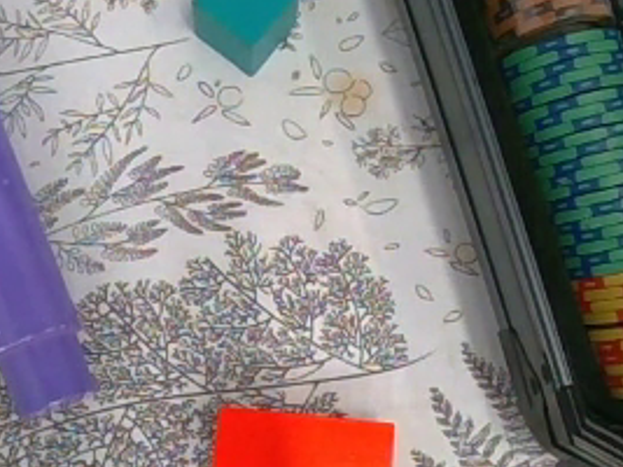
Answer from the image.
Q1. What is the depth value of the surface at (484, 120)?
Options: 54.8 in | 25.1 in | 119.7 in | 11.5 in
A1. 11.5 in

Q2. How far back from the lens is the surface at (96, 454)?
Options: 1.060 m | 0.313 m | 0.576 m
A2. 0.313 m

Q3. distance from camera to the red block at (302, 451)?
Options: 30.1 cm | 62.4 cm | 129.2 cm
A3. 30.1 cm

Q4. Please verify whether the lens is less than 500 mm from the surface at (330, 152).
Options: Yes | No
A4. Yes

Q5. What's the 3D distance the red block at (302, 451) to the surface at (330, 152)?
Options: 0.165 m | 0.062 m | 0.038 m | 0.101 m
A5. 0.101 m

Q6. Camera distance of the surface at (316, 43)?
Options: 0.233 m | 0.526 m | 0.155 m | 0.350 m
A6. 0.350 m

